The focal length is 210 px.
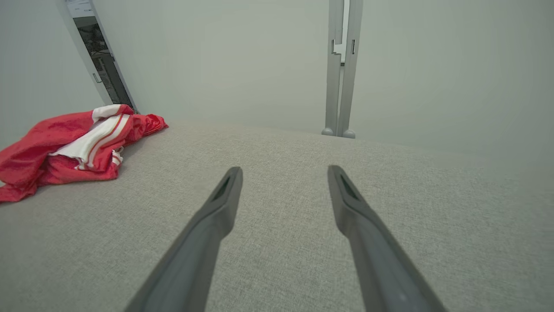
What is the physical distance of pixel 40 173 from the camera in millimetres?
339

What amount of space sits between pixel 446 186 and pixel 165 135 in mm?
501

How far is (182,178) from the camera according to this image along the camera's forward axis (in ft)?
1.040

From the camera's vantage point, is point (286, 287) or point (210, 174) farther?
point (210, 174)

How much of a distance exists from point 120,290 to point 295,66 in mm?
635

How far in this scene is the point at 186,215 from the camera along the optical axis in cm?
25.5

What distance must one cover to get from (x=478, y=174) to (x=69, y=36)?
1.111m

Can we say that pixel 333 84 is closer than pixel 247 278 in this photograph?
No

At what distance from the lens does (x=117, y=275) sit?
20.4 cm

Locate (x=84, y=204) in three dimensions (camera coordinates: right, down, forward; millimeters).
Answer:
(-272, 70, 295)

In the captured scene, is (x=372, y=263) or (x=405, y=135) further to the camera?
(x=405, y=135)

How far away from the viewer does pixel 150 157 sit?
1.242ft

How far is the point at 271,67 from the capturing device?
2.234 feet

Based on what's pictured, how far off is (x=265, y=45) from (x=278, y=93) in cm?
15.1

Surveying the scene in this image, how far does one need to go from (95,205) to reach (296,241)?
28.2cm

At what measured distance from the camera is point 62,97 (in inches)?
26.95

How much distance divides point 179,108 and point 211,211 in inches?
39.09

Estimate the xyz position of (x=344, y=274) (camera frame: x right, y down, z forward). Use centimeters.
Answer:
(5.8, 10.3, 18.3)

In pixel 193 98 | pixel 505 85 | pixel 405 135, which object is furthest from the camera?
pixel 193 98

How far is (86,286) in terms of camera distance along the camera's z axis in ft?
0.655

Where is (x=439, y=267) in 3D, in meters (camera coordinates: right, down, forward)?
(0.141, 0.097, 0.180)

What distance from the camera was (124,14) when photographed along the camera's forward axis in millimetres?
804

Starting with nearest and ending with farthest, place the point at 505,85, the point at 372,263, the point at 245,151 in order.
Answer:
the point at 372,263, the point at 245,151, the point at 505,85
